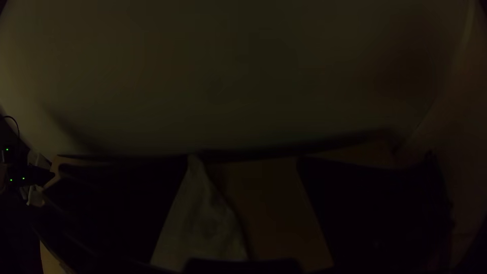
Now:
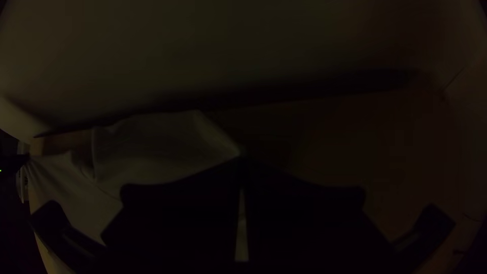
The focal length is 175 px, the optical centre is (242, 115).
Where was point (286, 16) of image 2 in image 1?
[263, 120]
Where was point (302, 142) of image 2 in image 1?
[269, 179]
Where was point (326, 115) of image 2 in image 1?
[283, 166]
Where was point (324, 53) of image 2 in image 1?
[286, 133]
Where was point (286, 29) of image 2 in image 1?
[263, 125]
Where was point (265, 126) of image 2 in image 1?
[252, 170]
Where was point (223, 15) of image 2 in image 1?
[234, 120]
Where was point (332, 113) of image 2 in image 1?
[287, 165]
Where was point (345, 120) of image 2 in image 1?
[294, 168]
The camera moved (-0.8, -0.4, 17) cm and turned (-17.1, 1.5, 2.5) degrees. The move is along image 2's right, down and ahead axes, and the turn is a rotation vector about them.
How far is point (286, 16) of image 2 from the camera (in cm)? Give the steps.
In image 1: (263, 120)
Lens distortion: too large to triangulate
Depth by eye ≈ 11.8 cm
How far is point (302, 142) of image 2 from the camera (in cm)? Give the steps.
In image 1: (269, 179)
Lens distortion: small
Without the rotation = (269, 179) rotated by (17.1, -1.5, -2.5) degrees = (264, 123)
Disparity in x = 264 − 302 = -38 px
Pixels from centre = 264 − 242 = 22 px
Depth = (focal length × move right − pixels from centre × move ahead) ÷ disparity = (175 × (-0.8) − 22 × 17) ÷ (-38) = (-140 − 374) ÷ (-38) = -514 ÷ (-38) = 13.5 cm
